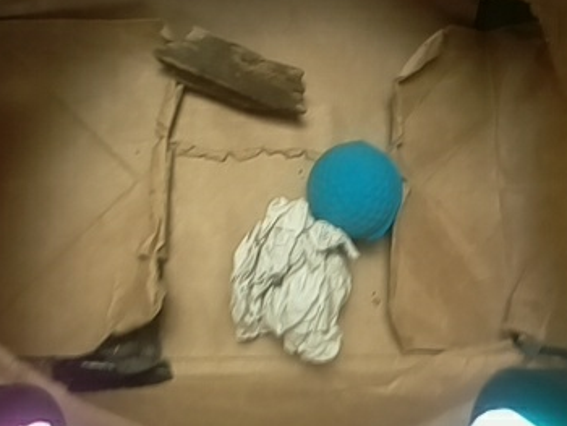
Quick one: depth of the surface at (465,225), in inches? 9.8
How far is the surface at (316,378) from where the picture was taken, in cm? 23.1
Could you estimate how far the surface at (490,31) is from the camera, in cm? 25.0
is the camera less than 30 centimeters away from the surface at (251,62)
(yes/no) Yes.
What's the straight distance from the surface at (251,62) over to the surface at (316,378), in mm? 140
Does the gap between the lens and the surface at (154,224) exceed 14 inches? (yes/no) No.
